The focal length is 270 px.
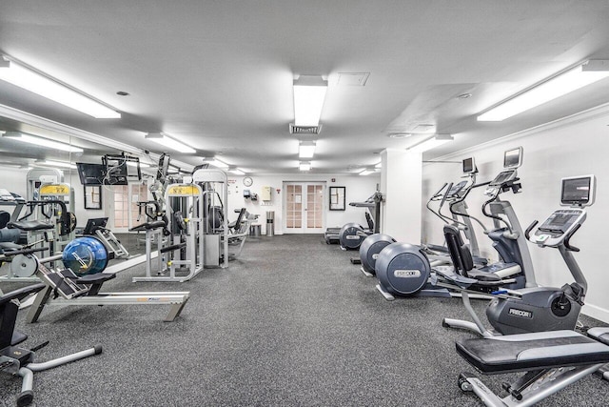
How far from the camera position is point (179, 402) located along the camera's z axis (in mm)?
1802

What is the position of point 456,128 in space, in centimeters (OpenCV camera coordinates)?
(239, -119, 420)

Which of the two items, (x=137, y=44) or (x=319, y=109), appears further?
(x=319, y=109)

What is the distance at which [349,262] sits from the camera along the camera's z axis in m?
5.96

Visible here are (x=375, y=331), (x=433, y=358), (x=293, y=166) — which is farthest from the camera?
(x=293, y=166)

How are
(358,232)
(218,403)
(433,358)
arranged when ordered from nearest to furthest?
(218,403) → (433,358) → (358,232)

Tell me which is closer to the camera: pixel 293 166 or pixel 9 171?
pixel 9 171

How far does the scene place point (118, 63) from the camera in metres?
2.25

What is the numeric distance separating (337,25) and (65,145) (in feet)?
16.3

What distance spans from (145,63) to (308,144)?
3.24 m

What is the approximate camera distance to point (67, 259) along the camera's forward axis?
12.0 feet

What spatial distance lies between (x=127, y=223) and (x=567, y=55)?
33.8ft

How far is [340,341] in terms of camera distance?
2596 millimetres

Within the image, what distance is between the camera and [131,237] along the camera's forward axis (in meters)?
8.64

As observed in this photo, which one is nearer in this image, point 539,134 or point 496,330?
point 496,330

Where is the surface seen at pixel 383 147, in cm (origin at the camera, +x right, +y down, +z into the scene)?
(167, -120, 567)

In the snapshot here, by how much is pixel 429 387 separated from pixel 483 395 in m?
0.34

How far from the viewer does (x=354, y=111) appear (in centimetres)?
343

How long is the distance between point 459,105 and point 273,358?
343 centimetres

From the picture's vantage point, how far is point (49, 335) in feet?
8.82

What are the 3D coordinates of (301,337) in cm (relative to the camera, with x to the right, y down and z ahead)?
(-3, 134, 266)

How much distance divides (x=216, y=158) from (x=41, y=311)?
4.83 metres

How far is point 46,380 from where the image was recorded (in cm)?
202
